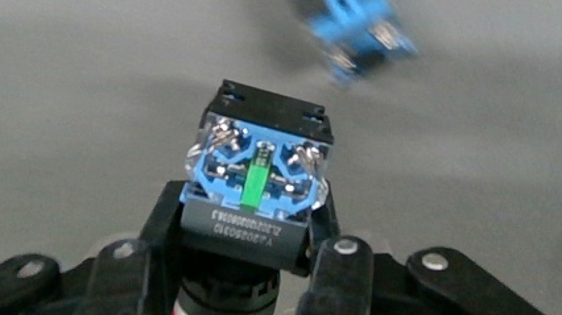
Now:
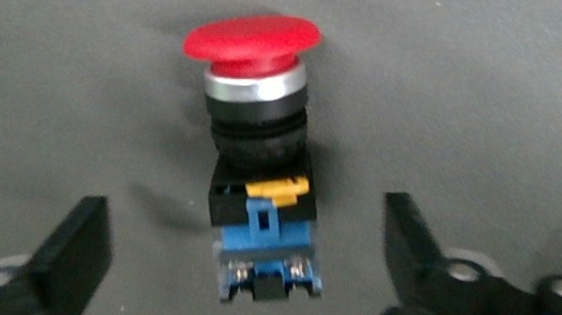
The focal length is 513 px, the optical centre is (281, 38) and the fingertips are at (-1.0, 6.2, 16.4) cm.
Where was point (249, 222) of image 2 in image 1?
[331, 9]
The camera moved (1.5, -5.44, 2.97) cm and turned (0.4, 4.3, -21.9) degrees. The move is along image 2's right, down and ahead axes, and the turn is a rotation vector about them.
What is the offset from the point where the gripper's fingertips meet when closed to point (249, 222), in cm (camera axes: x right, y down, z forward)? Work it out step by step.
In image 1: (331, 9)
Lens distortion: small
With the camera's turn undone = (331, 9) rotated by (-0.4, -4.3, 21.9) degrees = (300, 26)
Parallax in y = 26 - 222 = -196 px
Pixels from centre = 26 - 38 = -12 px
Depth = (focal length · move down - pixels from centre · move ahead) / parallax = (513 · (-5.44) - (-12) · 2.97) / (-196) = (-2790.72 - (-35.64)) / (-196) = -2755.08 / (-196) = 14.1 cm
Right of the camera = (x - centre x) · depth / focal length = (249 - 281) · 14.1 / 513 = -0.9 cm
Down from the camera = (y - centre y) · depth / focal length = (222 - 38) · 14.1 / 513 = 5.1 cm
Offset = (right, down, depth) - fingertips = (-0.9, 5.1, 14.1) - (-1.0, 6.2, 16.4) = (0.1, -1.1, -2.3) cm
Between the fingers? maybe
